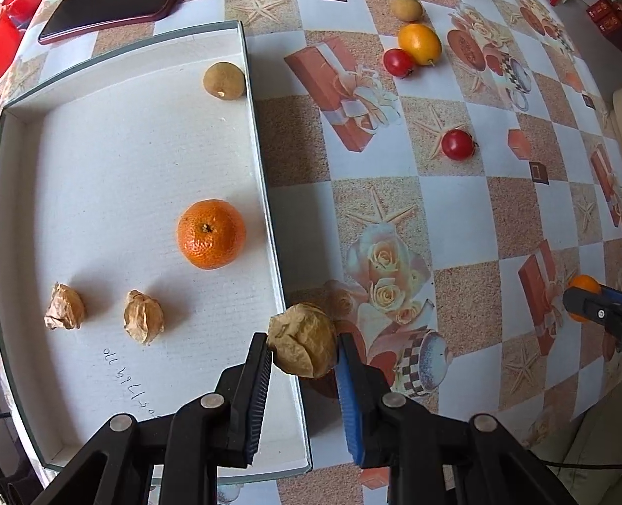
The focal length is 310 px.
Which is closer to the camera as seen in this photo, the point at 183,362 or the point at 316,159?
the point at 183,362

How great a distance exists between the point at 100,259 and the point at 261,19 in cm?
21.3

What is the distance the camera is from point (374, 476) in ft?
0.577

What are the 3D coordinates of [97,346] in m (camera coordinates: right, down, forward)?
(-0.138, 0.059, 0.155)

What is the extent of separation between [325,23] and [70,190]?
22.7cm

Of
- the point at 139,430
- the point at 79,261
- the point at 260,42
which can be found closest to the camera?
the point at 139,430

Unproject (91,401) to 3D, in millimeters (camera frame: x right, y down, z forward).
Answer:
(-151, 101, 151)

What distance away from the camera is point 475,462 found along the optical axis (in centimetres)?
5.1

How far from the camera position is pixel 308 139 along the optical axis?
185 mm

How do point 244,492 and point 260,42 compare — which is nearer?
point 244,492

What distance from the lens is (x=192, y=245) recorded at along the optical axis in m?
0.143

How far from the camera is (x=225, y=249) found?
14.7 centimetres

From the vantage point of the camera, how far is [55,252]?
155 millimetres

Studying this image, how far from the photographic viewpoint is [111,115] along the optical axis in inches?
6.55

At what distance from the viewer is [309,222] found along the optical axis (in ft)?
0.598

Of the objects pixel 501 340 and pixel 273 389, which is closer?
pixel 273 389

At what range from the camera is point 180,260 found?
168mm

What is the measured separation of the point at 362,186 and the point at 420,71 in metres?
0.116

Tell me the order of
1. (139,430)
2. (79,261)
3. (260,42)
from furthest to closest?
(260,42), (79,261), (139,430)

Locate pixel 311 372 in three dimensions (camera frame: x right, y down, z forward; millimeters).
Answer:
(0, 43, 104)

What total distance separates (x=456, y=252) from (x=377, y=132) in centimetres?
9.7

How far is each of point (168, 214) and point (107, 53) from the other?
12.7 cm
